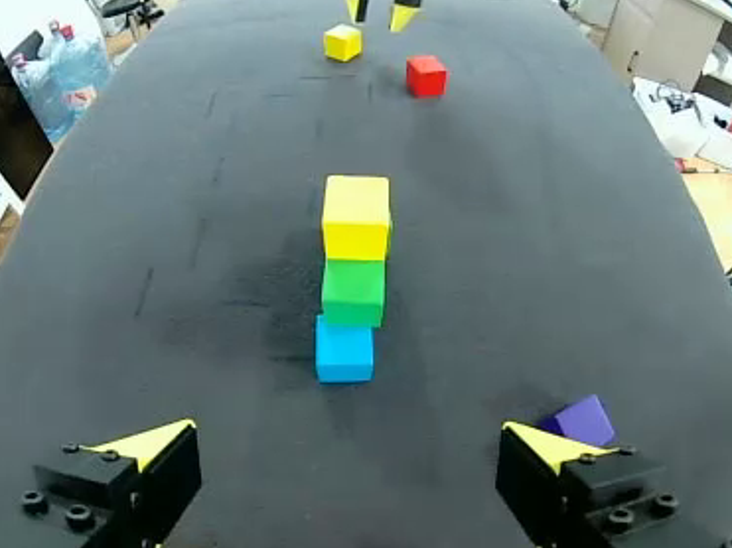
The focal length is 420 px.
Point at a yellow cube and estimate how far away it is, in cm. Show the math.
Location: (356, 200)
Opposite edges: (356, 176), (356, 259)
Span in pixels = 259 − 176 = 83 px
True span ≈ 4.1 cm
Distance from the camera = focal length × true span / span in pixels = 420 × 4.1 / 83 = 20.7 cm
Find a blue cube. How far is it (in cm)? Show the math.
Location: (342, 347)
Opposite edges: (316, 348), (371, 348)
Span in pixels = 371 − 316 = 55 px
True span ≈ 2.9 cm
Distance from the camera = focal length × true span / span in pixels = 420 × 2.9 / 55 = 22.1 cm
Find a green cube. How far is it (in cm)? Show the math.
Location: (352, 282)
Opposite edges: (353, 261), (353, 326)
Span in pixels = 326 − 261 = 65 px
True span ≈ 3.4 cm
Distance from the camera = focal length × true span / span in pixels = 420 × 3.4 / 65 = 22.0 cm
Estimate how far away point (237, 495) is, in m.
0.20
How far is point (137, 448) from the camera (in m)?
0.09
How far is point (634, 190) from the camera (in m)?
0.32
